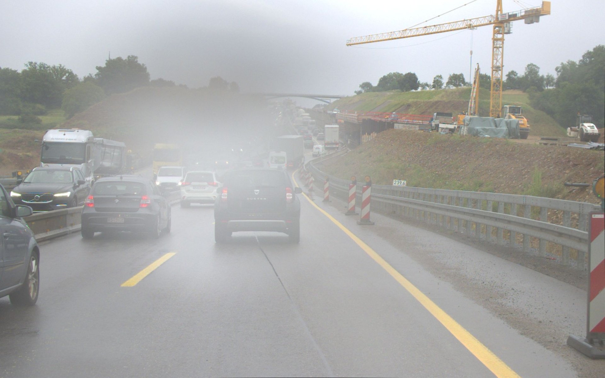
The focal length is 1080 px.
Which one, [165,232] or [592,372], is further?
[165,232]

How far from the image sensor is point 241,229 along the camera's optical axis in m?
22.0

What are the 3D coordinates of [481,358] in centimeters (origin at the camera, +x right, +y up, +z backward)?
(152, -145, -908)

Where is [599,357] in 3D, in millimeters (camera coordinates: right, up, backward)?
(2500, -1428, -9026)

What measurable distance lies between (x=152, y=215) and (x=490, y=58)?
48.8 feet

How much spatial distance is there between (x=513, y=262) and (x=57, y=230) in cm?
1551

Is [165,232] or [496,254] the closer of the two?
[496,254]

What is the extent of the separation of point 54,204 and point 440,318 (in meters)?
16.7

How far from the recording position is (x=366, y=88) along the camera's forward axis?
1620 inches

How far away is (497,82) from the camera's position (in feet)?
30.4

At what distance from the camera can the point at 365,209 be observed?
40951mm

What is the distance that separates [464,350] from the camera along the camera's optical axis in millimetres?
9218

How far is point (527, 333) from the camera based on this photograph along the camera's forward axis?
9208mm

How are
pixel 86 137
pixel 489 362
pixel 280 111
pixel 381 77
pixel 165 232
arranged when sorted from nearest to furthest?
pixel 489 362 → pixel 280 111 → pixel 165 232 → pixel 381 77 → pixel 86 137

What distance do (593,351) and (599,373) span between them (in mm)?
181

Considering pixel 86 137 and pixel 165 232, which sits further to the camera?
pixel 86 137

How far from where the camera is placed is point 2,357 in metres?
8.50

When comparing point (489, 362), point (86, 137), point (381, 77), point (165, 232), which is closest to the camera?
point (489, 362)

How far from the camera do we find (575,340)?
909cm

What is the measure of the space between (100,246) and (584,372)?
613 inches

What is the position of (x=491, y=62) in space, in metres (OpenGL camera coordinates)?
(1.63, 1.04, -9.21)

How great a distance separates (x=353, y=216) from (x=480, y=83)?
78.6ft

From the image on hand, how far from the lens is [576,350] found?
29.9ft
